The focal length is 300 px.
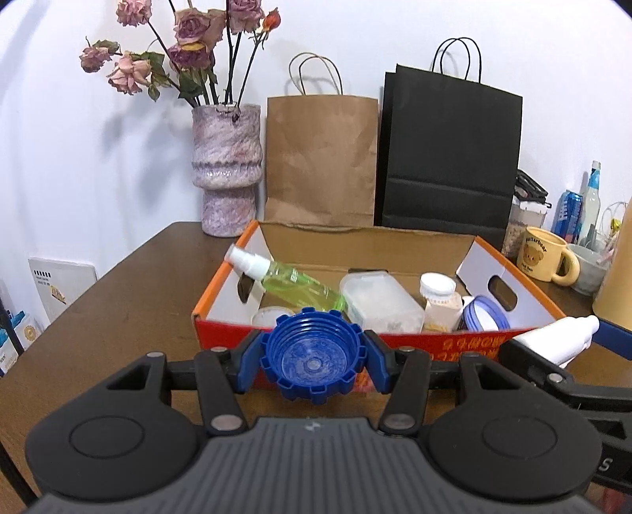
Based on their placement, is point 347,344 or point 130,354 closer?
point 347,344

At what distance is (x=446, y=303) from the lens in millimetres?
299

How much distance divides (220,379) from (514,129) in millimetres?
578

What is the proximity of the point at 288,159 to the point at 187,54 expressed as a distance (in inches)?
10.56

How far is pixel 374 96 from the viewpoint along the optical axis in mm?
507

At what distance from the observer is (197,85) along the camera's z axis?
16.32 inches

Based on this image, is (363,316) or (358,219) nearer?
(363,316)

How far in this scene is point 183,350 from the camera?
26.2cm

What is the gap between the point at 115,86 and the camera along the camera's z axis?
0.315m

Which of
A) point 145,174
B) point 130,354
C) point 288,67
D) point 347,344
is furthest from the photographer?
point 145,174

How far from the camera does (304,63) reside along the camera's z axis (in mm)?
485

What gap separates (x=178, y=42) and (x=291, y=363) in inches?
17.06

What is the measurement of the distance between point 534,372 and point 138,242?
81.4 centimetres

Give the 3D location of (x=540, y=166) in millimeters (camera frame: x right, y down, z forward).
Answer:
(545, -235, 526)

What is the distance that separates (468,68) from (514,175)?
24.7 cm

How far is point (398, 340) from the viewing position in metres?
0.195

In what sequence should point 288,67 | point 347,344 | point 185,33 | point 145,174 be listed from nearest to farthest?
point 347,344 < point 185,33 < point 288,67 < point 145,174

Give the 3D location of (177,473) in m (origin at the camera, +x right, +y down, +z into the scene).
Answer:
(-0.026, 0.039, 0.040)

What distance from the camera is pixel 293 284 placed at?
0.940ft

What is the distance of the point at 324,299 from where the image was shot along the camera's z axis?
29.5cm

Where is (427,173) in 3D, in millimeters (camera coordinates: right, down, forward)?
(193, -155, 461)

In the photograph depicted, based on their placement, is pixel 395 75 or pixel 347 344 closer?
pixel 347 344

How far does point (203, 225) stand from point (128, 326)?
11.57 inches
